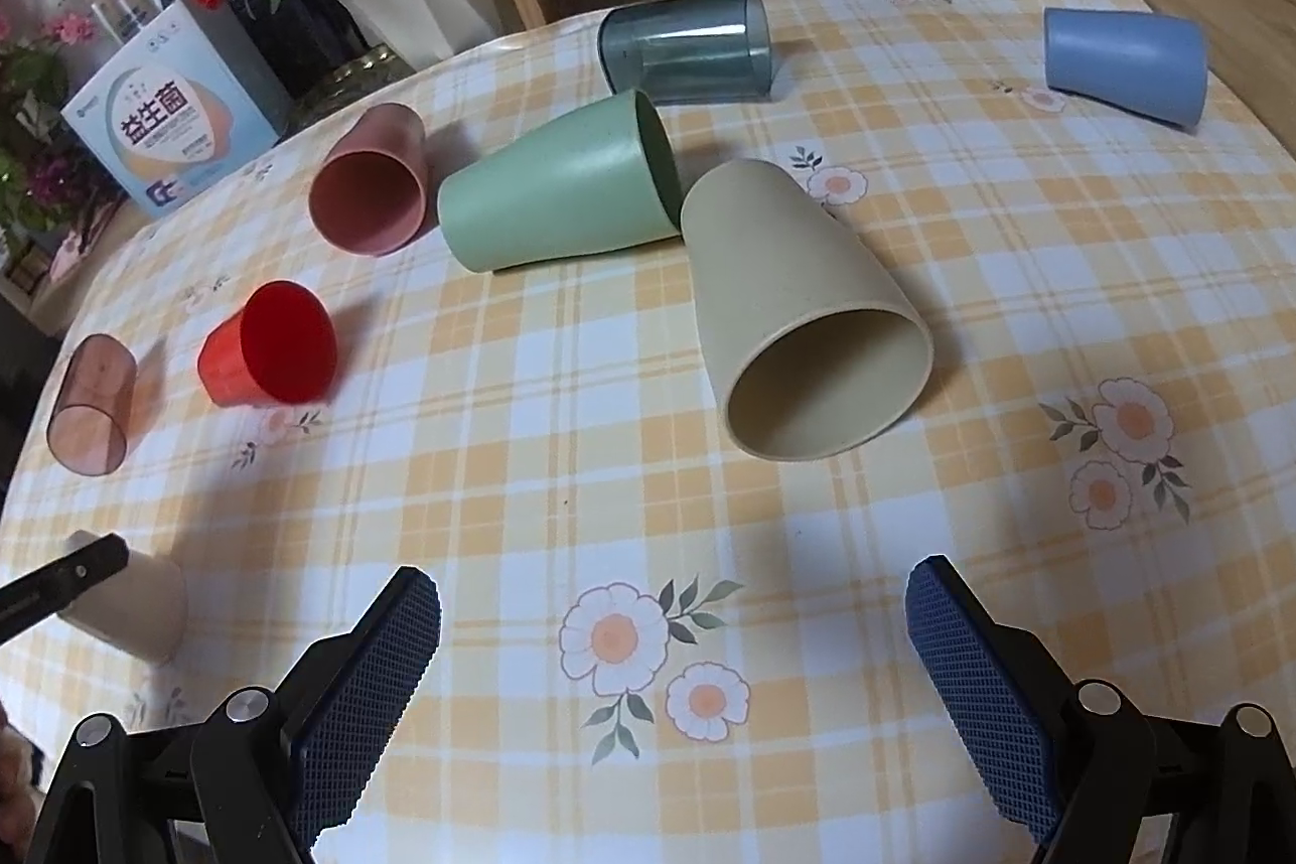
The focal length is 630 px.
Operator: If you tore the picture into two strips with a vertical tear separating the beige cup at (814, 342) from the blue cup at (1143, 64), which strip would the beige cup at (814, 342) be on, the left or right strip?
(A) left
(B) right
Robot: (A) left
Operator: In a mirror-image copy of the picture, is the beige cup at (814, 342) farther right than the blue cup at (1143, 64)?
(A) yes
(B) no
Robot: (A) yes
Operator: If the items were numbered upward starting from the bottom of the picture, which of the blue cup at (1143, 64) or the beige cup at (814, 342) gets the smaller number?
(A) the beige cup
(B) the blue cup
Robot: (A) the beige cup
